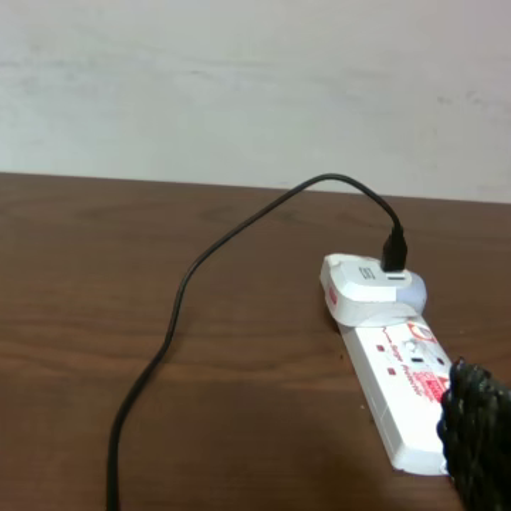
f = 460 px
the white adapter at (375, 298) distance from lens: 13.0 inches
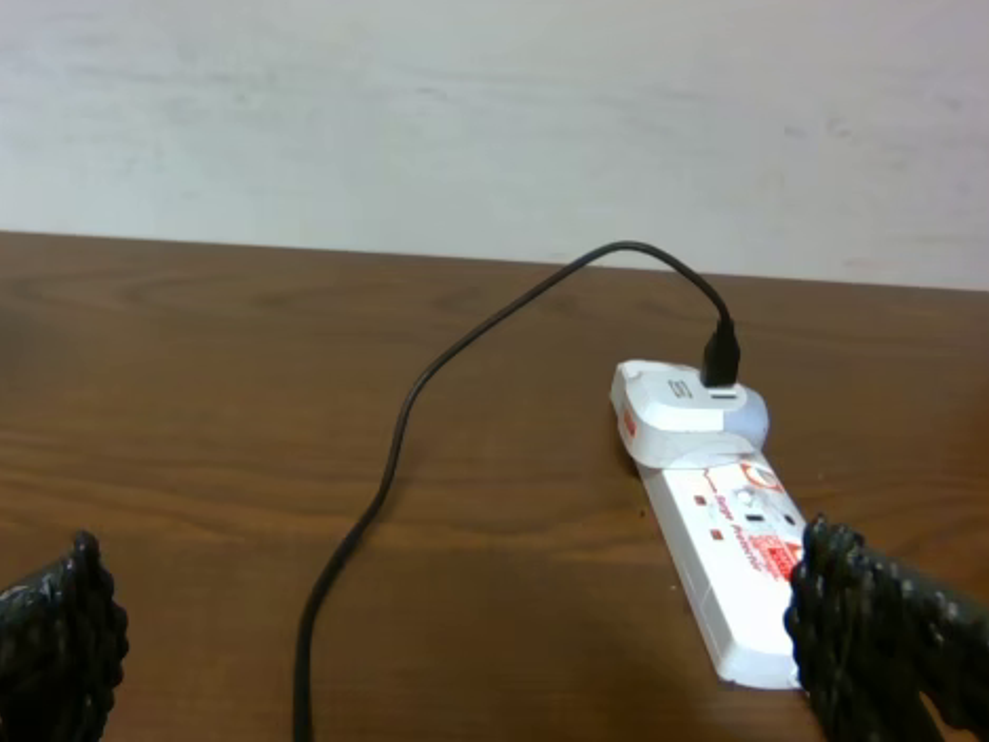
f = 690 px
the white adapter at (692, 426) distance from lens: 13.0 inches
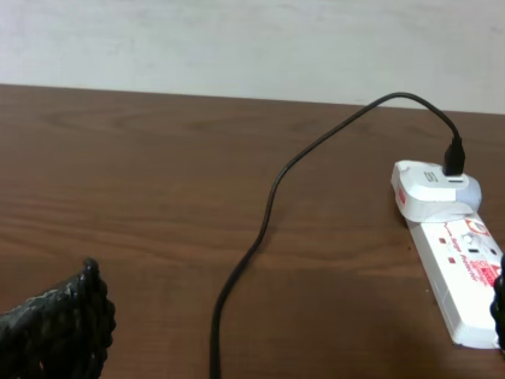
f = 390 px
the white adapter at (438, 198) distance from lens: 13.0 inches
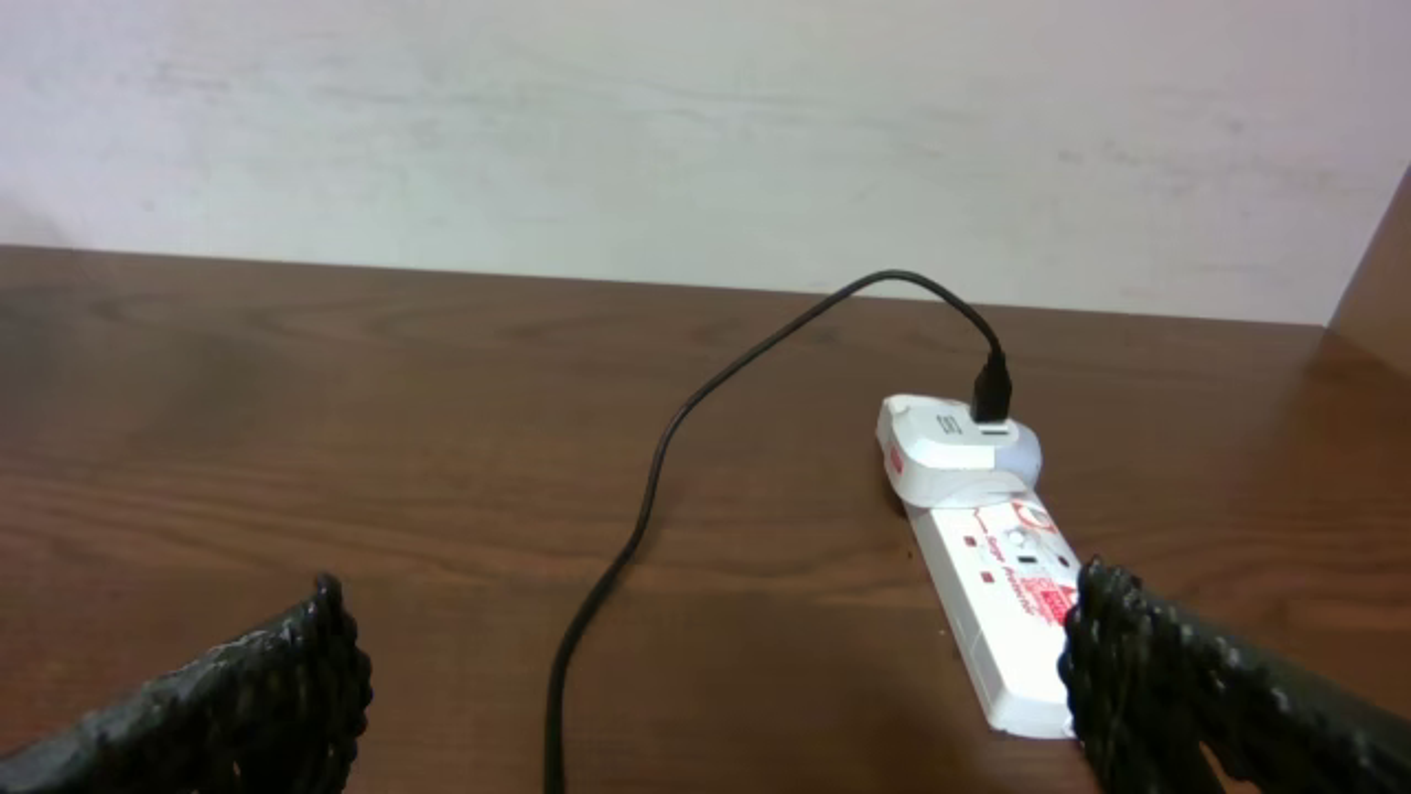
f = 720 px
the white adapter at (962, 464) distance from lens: 13.0 inches
